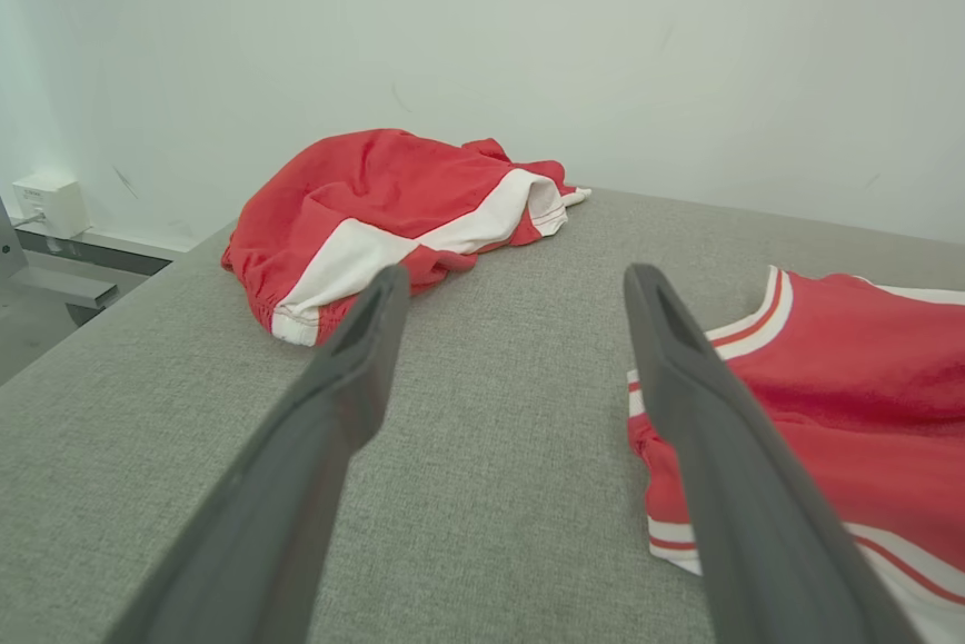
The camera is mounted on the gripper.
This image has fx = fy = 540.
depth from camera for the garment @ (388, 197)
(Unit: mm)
374 mm
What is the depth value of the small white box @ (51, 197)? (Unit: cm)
81.6 cm
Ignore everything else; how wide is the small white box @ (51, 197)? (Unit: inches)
3.7 in
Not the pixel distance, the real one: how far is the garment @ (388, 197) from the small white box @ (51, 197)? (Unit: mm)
772 mm
